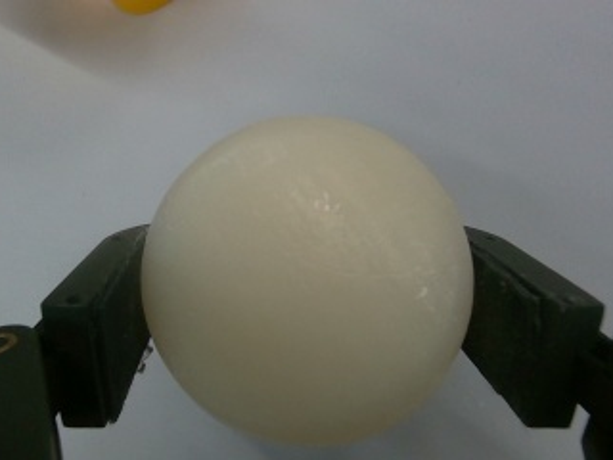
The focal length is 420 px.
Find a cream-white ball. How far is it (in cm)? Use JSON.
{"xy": [307, 261], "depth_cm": 6.4}
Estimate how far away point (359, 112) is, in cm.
14.9
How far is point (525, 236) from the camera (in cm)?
12.7
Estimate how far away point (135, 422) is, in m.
0.13
